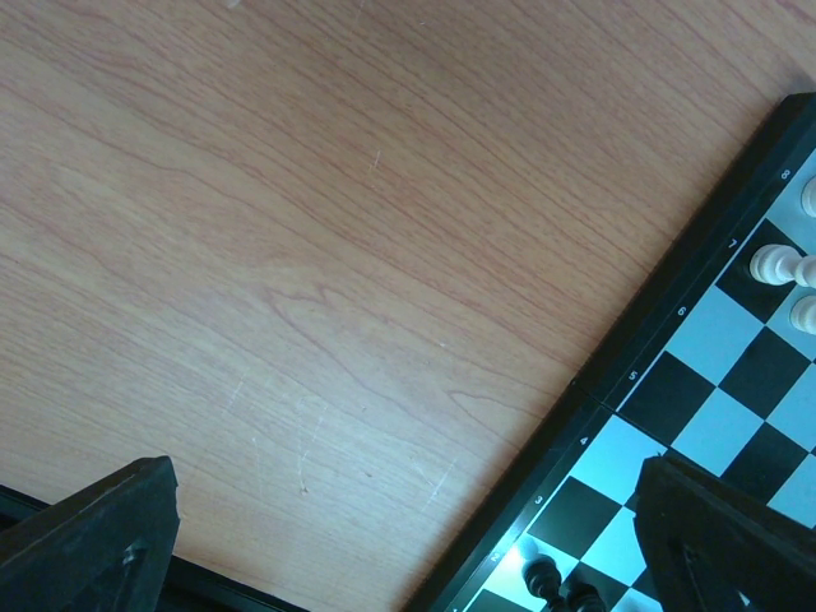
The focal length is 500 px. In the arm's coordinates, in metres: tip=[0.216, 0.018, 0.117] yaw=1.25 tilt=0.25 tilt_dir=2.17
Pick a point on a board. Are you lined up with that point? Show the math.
Board: at (701, 376)
Spot straight below the gripper: (365, 336)
Offset right in the picture: about 0.137 m
Offset up in the picture: about -0.019 m
Picture right, in the arm's axes = (cos(yaw), sin(yaw)) = (cos(1.25), sin(1.25)) = (0.315, 0.949)
Picture up, in the arm's axes = (-sin(yaw), cos(yaw)) = (-0.949, 0.315)
Move = offset right * picture right + offset up * picture up = 0.137 * (0.315, 0.949) + (-0.019) * (-0.949, 0.315) = (0.061, 0.124) m
Target = tip + move = (0.216, 0.018) + (0.061, 0.124) = (0.277, 0.142) m
Length of the move = sqrt(0.061^2 + 0.124^2) = 0.138 m
Lined up (within 0.02 m)? 0.138 >= 0.02, so no
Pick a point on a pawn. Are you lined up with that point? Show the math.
Pawn: at (778, 264)
Spot straight below the gripper: (365, 336)
Offset right in the picture: about 0.154 m
Offset up in the picture: about 0.029 m
Picture right, in the arm's axes = (cos(yaw), sin(yaw)) = (cos(1.25), sin(1.25)) = (0.315, 0.949)
Picture up, in the arm's axes = (-sin(yaw), cos(yaw)) = (-0.949, 0.315)
Move = offset right * picture right + offset up * picture up = 0.154 * (0.315, 0.949) + 0.029 * (-0.949, 0.315) = (0.021, 0.155) m
Target = tip + move = (0.216, 0.018) + (0.021, 0.155) = (0.237, 0.173) m
Length of the move = sqrt(0.021^2 + 0.155^2) = 0.156 m
Lined up (within 0.02 m)? 0.156 >= 0.02, so no
